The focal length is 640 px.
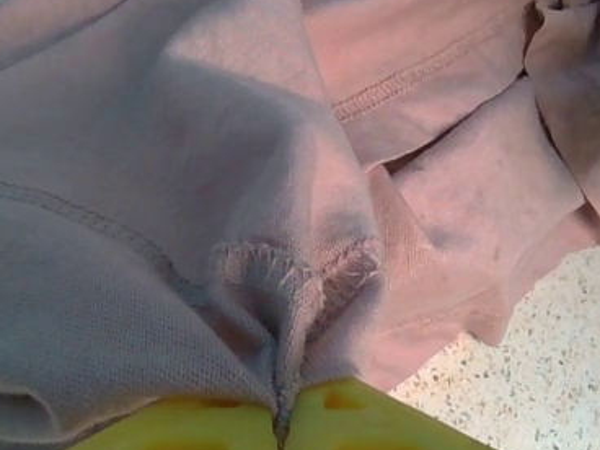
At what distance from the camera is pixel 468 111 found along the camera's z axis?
0.742 ft

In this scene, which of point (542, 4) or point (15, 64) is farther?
point (542, 4)

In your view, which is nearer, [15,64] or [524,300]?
[15,64]

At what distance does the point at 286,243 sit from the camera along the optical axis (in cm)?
9.2

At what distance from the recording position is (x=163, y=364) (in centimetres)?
8.1

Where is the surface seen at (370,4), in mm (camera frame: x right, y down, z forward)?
(23, -72, 203)

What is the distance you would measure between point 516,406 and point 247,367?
0.219 m

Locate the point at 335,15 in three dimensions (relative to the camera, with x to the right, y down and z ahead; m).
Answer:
(0.011, -0.067, 0.198)

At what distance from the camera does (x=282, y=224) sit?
0.095 metres

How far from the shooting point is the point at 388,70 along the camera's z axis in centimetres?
21.5

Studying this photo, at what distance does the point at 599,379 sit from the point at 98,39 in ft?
0.863

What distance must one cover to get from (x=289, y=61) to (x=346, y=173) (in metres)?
0.060

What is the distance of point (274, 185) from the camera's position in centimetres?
10.2

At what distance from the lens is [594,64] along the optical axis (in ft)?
0.858

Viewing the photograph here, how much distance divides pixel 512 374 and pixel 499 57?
0.431ft

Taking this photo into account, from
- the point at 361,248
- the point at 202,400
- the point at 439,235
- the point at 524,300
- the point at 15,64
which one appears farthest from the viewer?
the point at 524,300

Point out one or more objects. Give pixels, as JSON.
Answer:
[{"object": "t-shirt", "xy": [160, 157]}]

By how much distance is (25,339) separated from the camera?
0.093 m
